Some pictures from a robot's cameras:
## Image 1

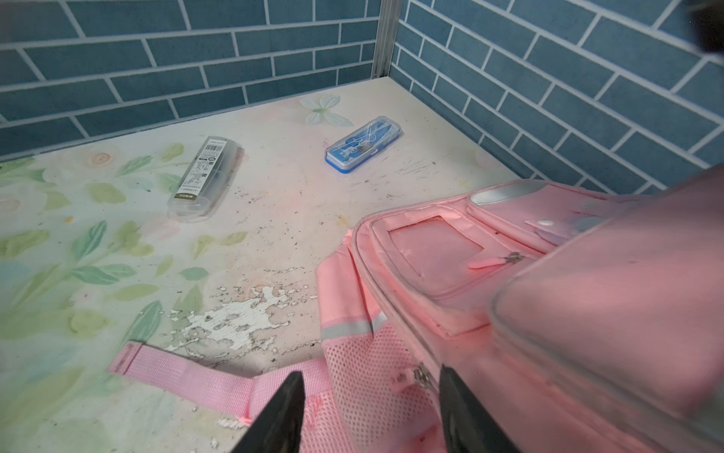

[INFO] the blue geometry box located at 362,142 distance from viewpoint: 42.8 centimetres.
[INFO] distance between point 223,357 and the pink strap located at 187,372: 2.9 centimetres.
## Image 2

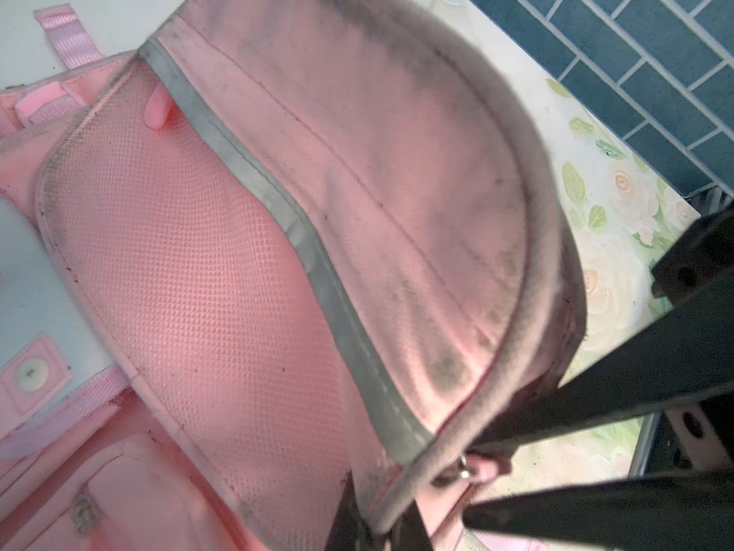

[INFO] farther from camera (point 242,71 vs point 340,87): Point 242,71.
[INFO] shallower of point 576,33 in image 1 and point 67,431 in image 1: Point 67,431 in image 1.
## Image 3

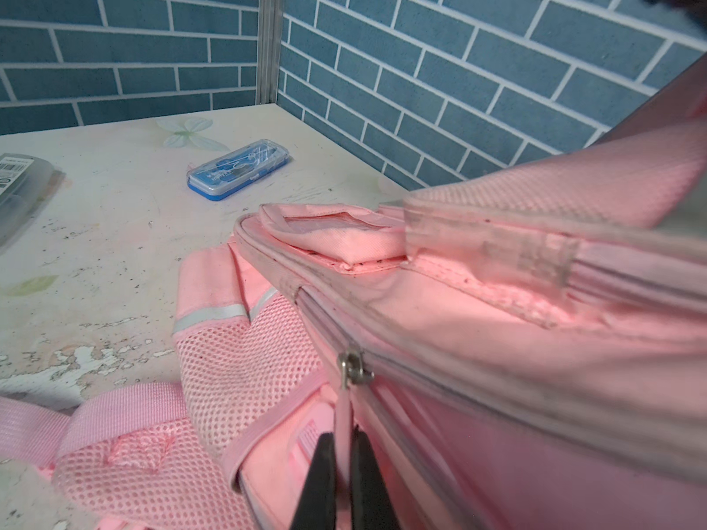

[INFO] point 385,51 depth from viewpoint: 48.7 centimetres.
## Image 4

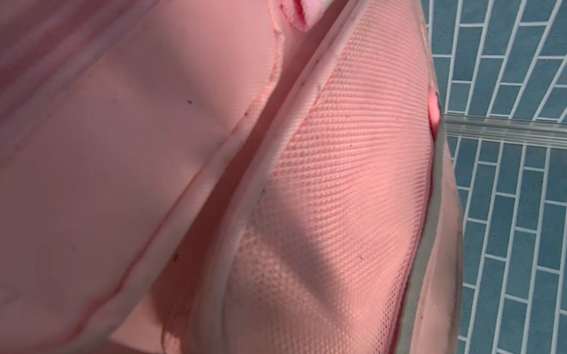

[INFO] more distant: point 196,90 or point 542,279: Point 542,279.
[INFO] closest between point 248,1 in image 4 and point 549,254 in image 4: Point 248,1 in image 4.
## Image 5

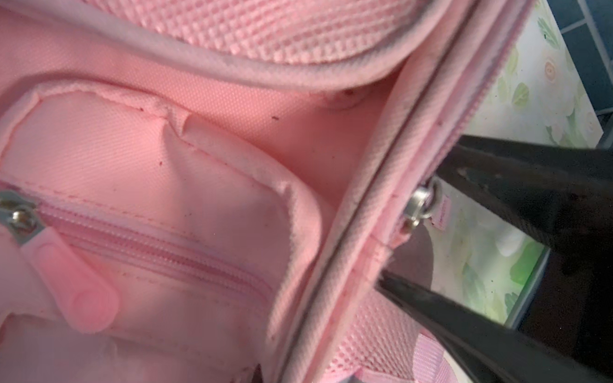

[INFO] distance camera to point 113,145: 9.1 centimetres.
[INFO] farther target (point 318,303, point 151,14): Point 318,303.
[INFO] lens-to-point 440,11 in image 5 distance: 6.4 centimetres.
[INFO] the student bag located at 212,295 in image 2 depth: 11.4 centimetres.
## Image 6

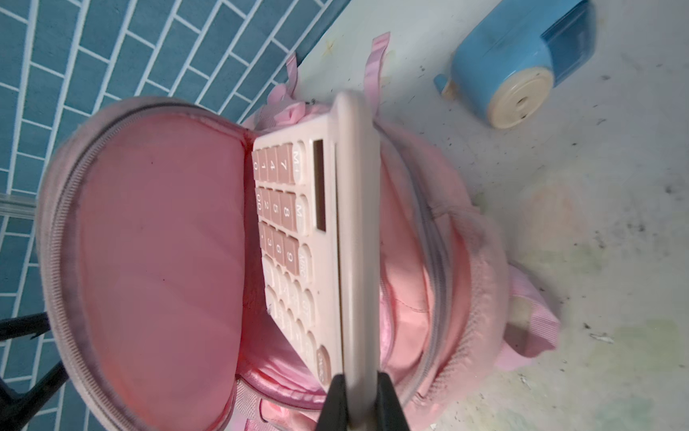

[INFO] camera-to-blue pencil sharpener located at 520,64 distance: 19.4 centimetres.
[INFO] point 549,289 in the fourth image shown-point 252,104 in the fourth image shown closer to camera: Point 252,104 in the fourth image shown.
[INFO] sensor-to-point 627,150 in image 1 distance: 36.7 centimetres.
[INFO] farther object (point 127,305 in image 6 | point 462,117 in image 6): Point 462,117 in image 6.
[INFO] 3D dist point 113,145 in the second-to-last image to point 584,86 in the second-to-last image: 56.1 centimetres.
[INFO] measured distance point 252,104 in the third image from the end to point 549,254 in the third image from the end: 70.9 centimetres.
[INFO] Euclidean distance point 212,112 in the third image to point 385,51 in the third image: 30.7 centimetres.
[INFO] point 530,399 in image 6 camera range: 19.0 centimetres.
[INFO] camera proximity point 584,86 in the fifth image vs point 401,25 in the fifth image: Point 401,25 in the fifth image.
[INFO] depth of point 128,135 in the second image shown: 14.3 centimetres.
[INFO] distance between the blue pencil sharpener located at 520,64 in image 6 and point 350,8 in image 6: 32.5 centimetres.
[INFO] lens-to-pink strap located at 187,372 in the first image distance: 22.6 centimetres.
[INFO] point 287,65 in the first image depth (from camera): 51.9 centimetres.
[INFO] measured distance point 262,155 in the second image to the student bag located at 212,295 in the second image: 4.9 centimetres.
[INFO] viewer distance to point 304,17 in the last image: 47.1 centimetres.
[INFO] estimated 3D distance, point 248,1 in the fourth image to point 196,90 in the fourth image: 2.9 centimetres.
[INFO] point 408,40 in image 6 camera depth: 34.1 centimetres.
